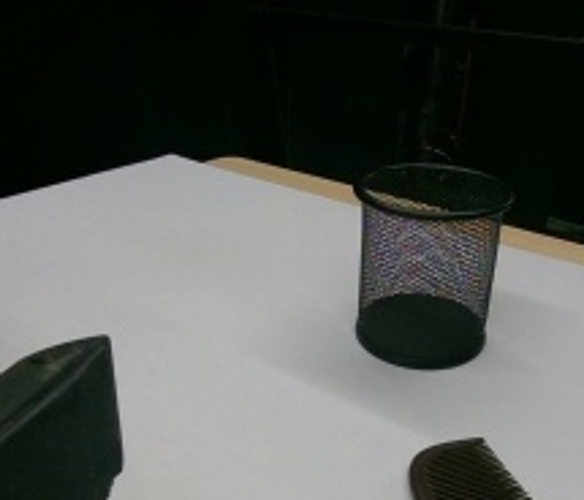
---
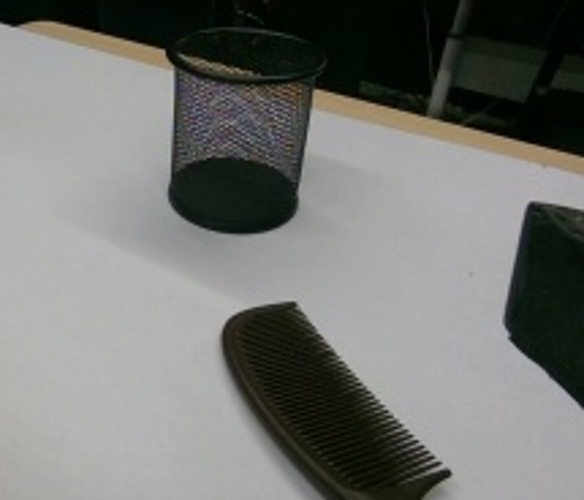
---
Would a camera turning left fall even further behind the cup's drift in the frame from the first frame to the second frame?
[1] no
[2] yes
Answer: [1]
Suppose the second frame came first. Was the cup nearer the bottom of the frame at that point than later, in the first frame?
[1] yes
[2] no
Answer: [2]
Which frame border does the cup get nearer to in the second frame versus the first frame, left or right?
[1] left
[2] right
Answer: [1]
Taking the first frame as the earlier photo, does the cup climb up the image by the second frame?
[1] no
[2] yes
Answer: [2]
